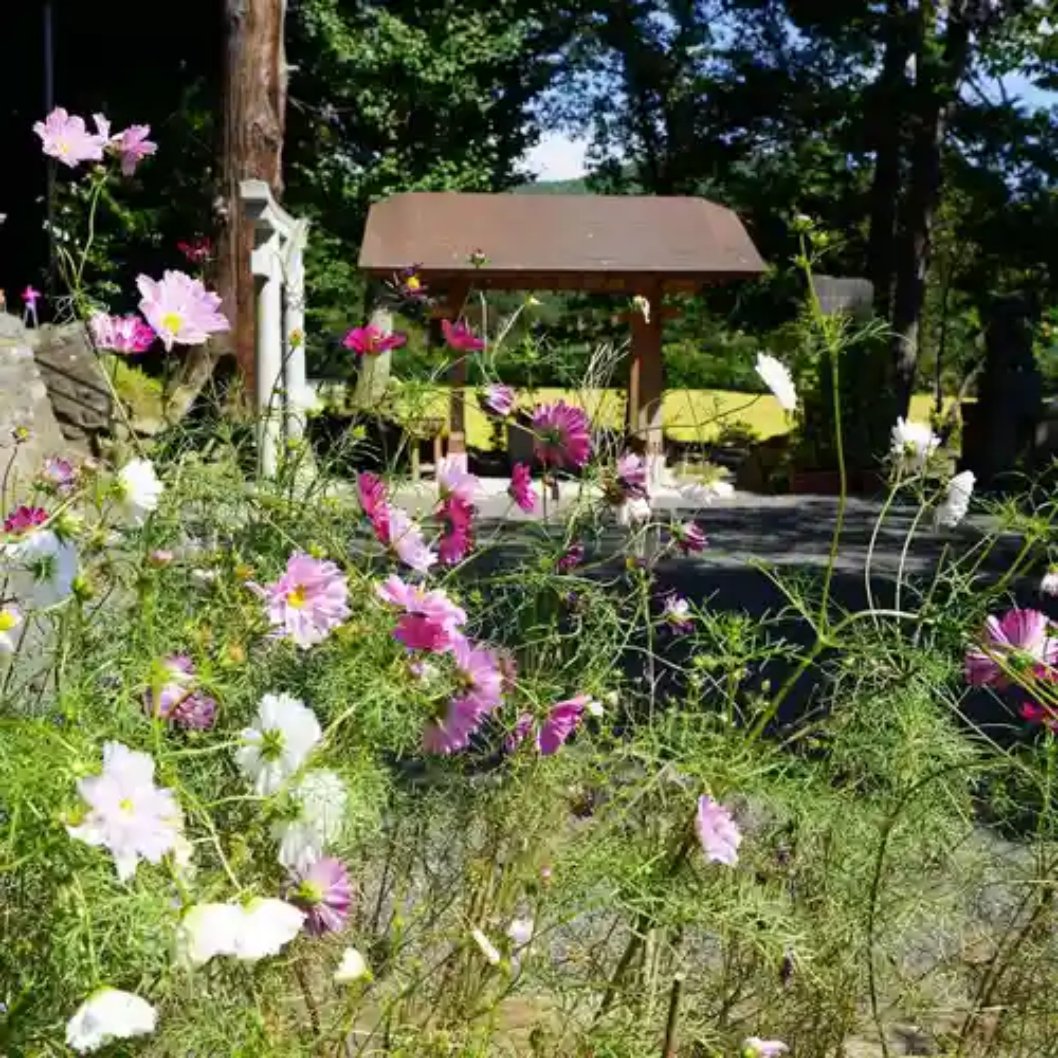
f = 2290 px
Input: How much does the pink cosmos flower seen at (180, 309) measure along its longest side (m)?
Output: Roughly 0.08 m.
Input: To grasp the white cosmos flower seen at (128, 811), what opening width is needed (m)?
Output: I'd say 0.07 m.
Input: Tell me how far into the scene the white cosmos flower seen at (128, 811) sits, measured from the camera. Give it in m.
Output: Somewhere near 1.50 m.
Input: Between the pale pink flower seen at (307, 599) and the pink cosmos flower seen at (180, 309), how far is it (m)?
Output: Close to 0.26 m.
Input: Please work out how wide the pale pink flower seen at (307, 599) is. Give it in m.
Output: About 0.06 m, judging by the image.
Input: depth of the pale pink flower seen at (307, 599)
Give it in m.
Output: Maybe 1.63 m.
